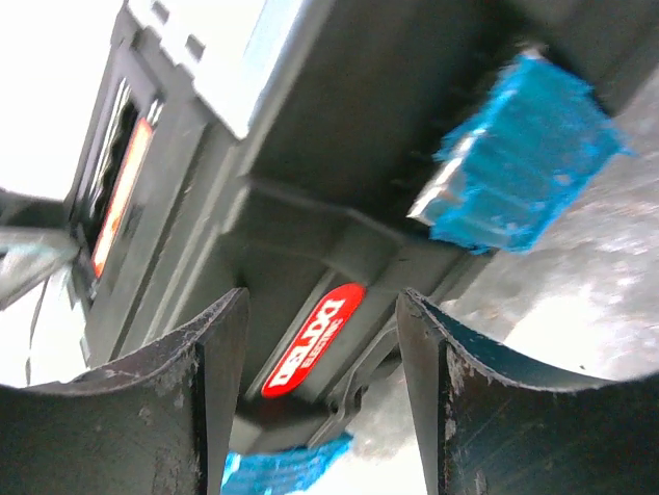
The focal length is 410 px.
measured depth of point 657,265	8.5 in
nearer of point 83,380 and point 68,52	point 83,380
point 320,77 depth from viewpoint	4.5 in
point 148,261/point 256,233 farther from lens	point 148,261
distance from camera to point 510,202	5.9 in
